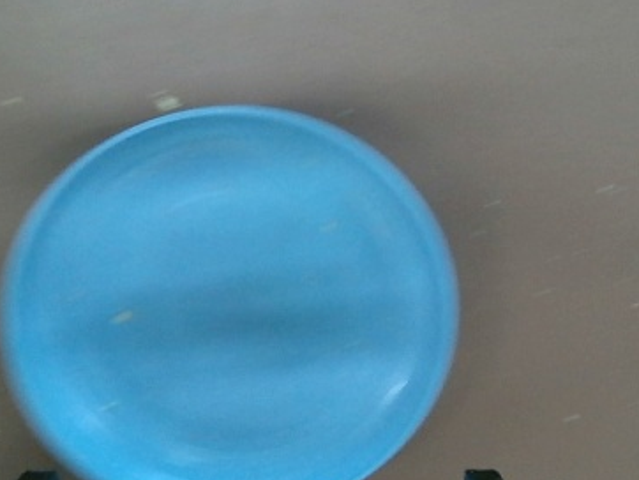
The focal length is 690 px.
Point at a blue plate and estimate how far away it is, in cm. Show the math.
Pixel: (228, 302)
Edges: (0, 314), (456, 314)
Span in the image = 456 - 0 = 456 px
True span ≈ 20.3 cm
Depth = focal length * true span / span in the image = 690 * 20.3 / 456 = 30.7 cm
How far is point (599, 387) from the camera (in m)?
0.37
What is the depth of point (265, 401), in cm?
33.7
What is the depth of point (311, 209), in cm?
31.4
